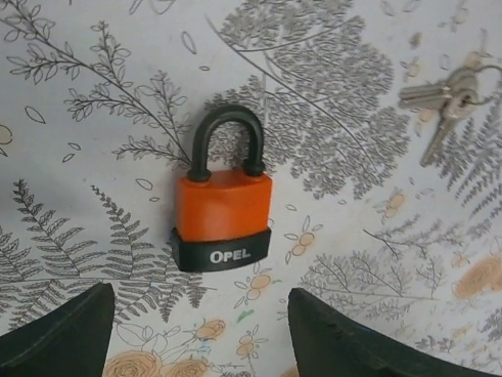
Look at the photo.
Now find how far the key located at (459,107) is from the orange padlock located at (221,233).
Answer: 144 millimetres
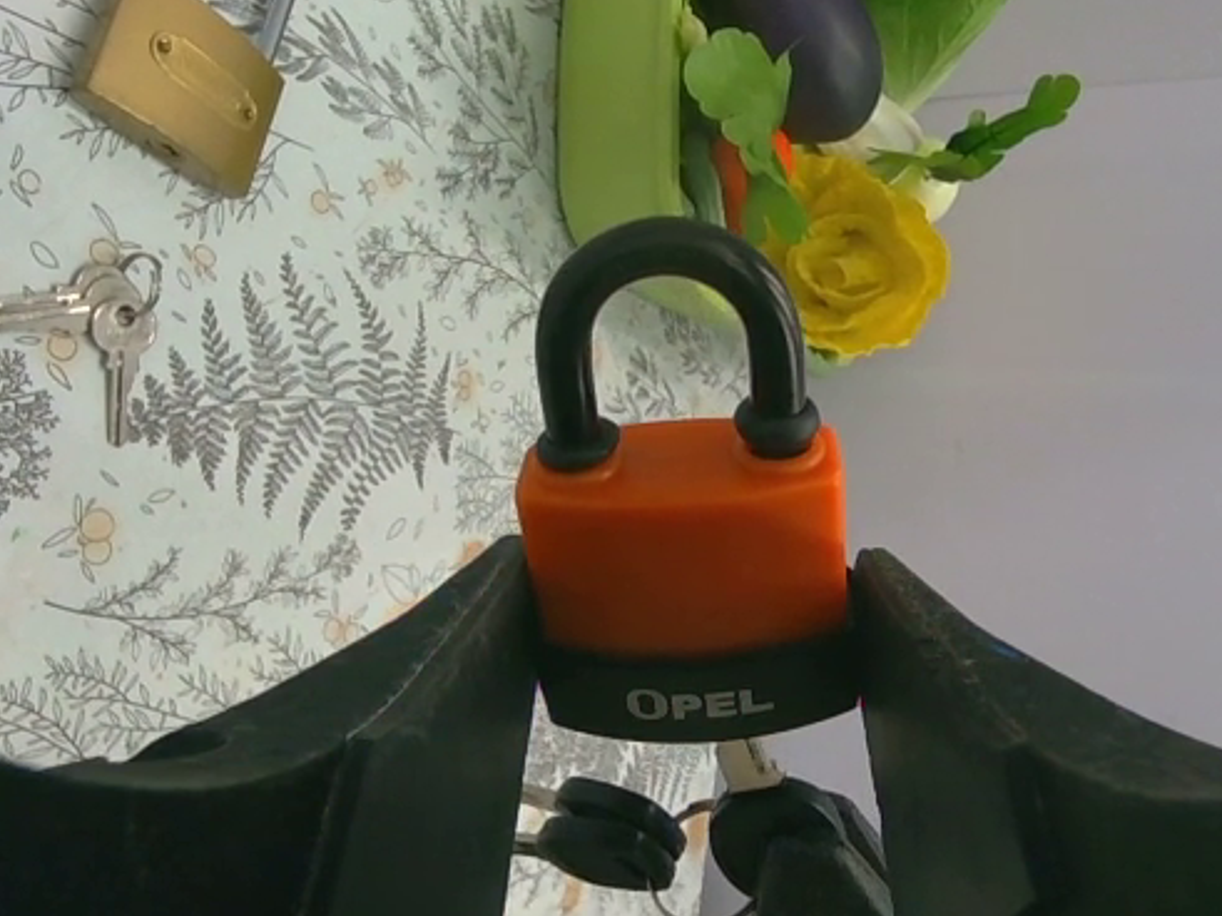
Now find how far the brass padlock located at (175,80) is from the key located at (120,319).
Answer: 72 millimetres
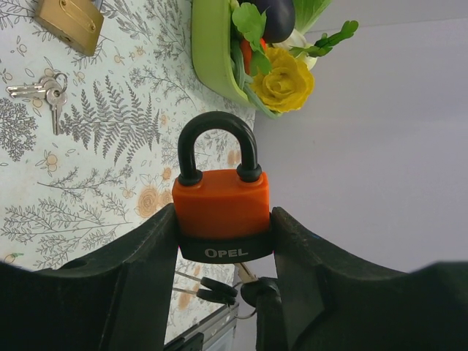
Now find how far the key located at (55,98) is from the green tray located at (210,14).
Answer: 262 millimetres
